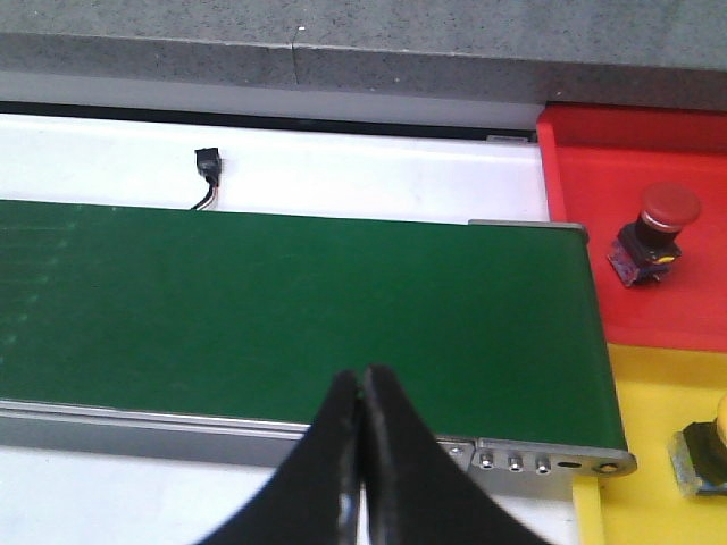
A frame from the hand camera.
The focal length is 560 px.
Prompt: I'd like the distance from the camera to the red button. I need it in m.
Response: Approximately 0.373 m.

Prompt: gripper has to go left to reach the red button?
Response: No.

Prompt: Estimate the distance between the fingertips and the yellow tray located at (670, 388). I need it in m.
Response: Approximately 0.330 m.

